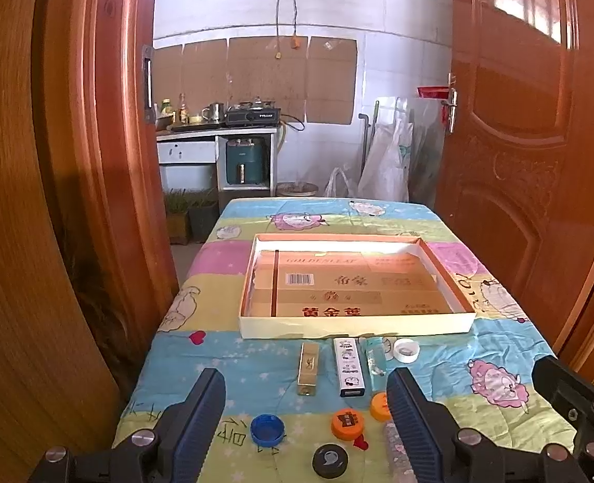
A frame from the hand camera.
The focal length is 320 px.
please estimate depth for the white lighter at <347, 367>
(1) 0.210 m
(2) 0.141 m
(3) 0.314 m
3
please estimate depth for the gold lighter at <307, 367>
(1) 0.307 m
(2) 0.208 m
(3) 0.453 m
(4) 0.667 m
1
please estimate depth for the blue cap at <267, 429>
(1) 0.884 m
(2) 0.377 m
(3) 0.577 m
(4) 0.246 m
4
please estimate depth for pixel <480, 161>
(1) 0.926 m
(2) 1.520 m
1
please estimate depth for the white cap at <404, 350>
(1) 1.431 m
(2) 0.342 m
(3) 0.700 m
2
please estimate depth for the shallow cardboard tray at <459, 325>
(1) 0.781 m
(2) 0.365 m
2
